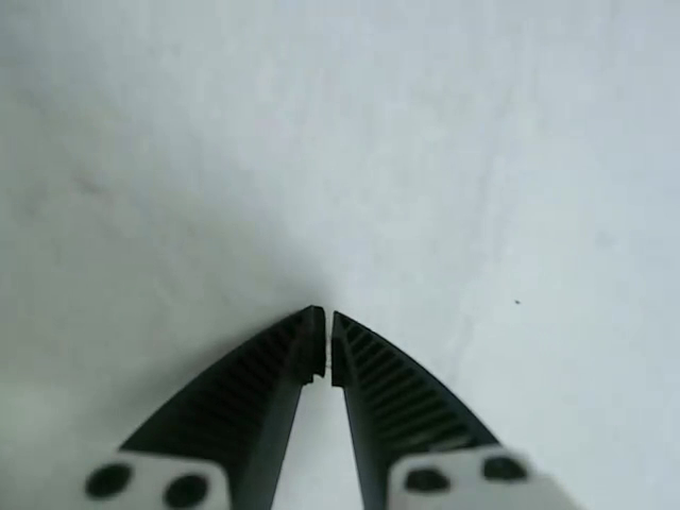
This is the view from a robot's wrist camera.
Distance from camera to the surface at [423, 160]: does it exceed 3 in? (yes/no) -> Yes
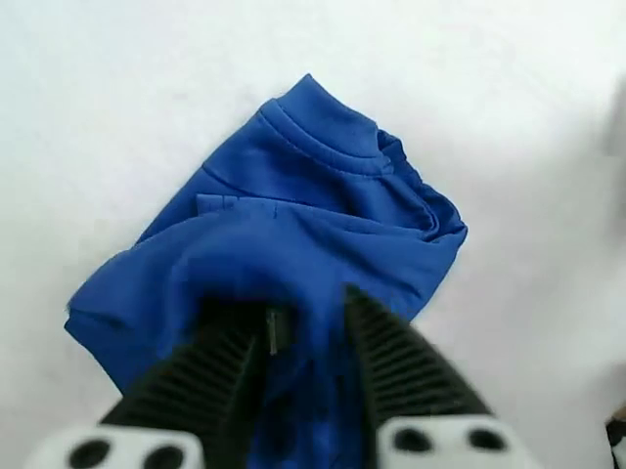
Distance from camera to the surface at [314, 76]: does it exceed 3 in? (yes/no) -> Yes
